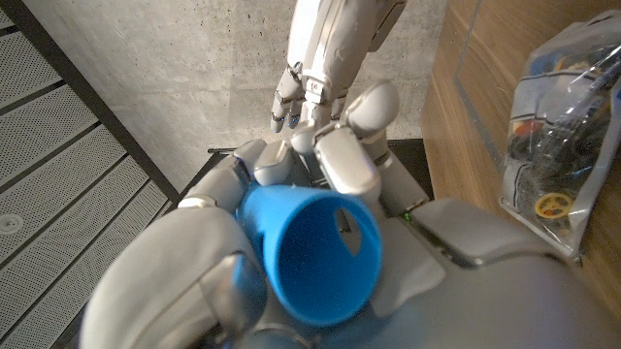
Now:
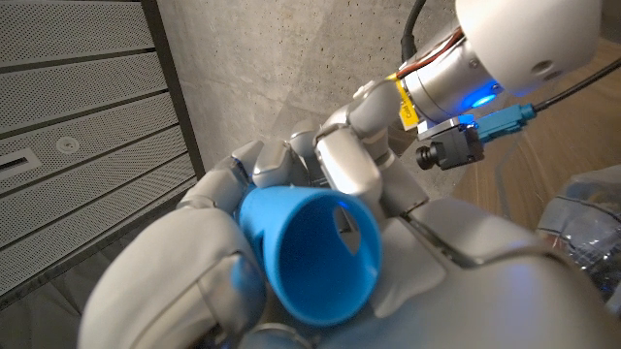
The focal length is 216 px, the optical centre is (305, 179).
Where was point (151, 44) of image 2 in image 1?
[57, 76]
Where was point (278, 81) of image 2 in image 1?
[216, 69]
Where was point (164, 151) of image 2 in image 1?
[124, 188]
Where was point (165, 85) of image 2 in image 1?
[95, 118]
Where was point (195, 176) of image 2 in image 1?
[169, 200]
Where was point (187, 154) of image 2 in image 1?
[152, 181]
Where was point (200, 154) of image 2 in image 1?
[165, 177]
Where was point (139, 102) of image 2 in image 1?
[72, 147]
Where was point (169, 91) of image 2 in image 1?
[102, 123]
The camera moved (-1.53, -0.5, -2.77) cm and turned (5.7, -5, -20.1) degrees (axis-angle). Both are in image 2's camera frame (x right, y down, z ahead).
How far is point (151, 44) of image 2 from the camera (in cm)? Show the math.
Match in image 1: (57, 76)
Lens distortion: small, but non-square pixels can throw off triangulation
Estimated depth ≈ 113.1 cm
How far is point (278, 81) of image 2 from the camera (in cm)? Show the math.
Match in image 1: (216, 69)
Lens distortion: small, but non-square pixels can throw off triangulation
Estimated depth ≈ 94.7 cm
